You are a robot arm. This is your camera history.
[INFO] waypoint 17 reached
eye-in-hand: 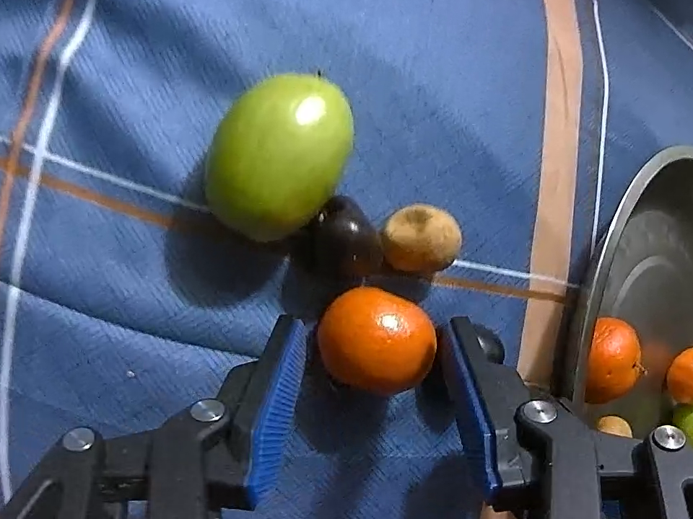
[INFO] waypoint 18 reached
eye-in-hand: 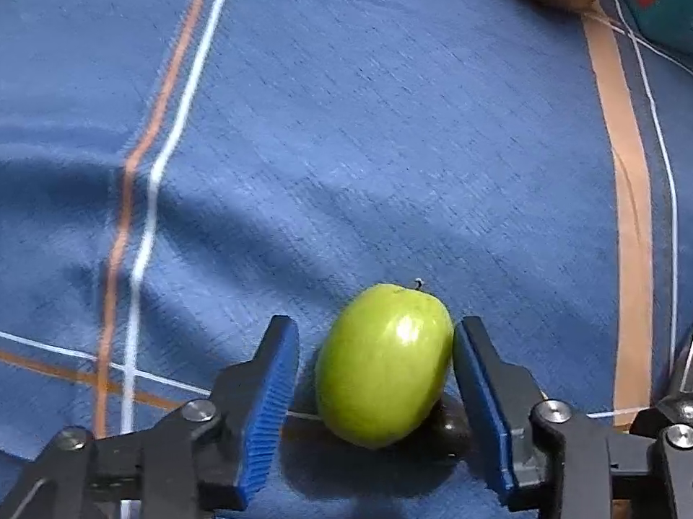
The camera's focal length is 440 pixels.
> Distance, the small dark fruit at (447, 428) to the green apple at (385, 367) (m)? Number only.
0.034
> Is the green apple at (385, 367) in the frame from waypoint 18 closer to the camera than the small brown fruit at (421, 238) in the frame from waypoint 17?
Yes.
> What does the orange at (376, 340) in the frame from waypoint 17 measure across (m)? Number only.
0.037
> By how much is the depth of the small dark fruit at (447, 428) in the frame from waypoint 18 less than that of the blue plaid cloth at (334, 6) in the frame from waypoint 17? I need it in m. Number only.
0.034
